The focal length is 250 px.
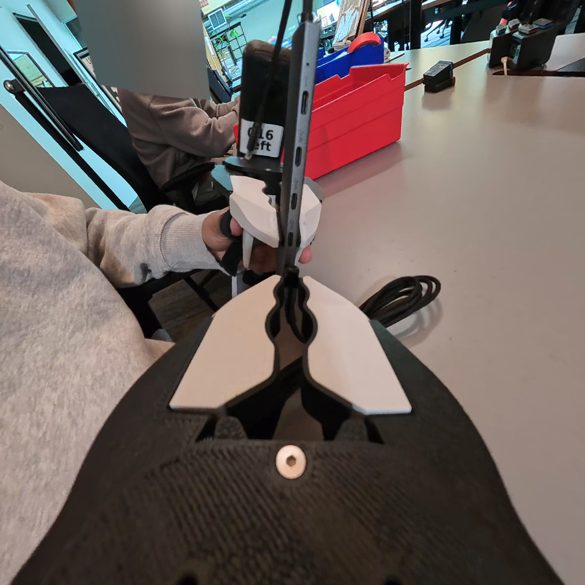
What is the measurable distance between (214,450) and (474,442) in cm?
6.0

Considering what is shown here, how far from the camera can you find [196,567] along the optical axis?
0.125ft

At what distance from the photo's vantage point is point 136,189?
0.997 m

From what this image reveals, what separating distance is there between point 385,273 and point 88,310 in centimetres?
30.1

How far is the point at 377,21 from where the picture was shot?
3001 millimetres

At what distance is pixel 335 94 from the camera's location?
52.9cm

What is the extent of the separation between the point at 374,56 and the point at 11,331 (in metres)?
0.918

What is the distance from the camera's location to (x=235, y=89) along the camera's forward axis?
3.649 m

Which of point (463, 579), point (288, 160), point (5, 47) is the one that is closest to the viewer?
point (463, 579)

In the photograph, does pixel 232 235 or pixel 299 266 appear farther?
pixel 299 266

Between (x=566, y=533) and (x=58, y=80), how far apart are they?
600.1cm

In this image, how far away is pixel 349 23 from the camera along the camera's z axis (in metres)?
0.899

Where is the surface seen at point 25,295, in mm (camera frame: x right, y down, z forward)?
(-227, 3, 209)

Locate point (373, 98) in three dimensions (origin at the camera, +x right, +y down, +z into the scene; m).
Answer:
(0.125, -0.299, 0.378)

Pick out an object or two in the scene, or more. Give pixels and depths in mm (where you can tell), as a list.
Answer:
- red bin [354,126]: 401 mm
- black cable [292,304]
- blue bin [348,60]: 668 mm
- seated person [174,132]: 866 mm
- hub [299,136]: 113 mm

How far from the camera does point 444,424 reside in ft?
0.203

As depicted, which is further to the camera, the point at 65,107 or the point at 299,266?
the point at 65,107

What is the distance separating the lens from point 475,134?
0.366 meters
